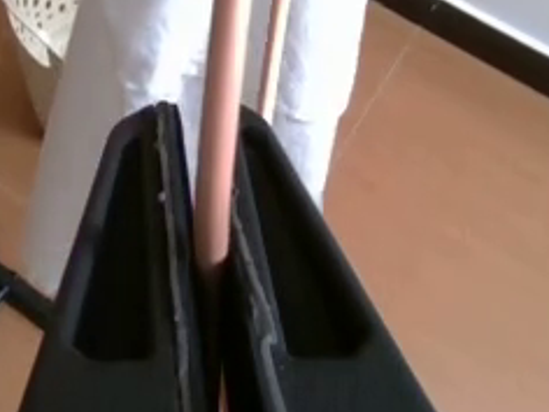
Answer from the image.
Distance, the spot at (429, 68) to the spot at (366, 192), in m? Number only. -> 0.36
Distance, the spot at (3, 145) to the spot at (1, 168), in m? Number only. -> 0.05
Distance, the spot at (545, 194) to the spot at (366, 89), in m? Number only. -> 0.40
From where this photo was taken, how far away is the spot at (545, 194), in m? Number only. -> 1.62
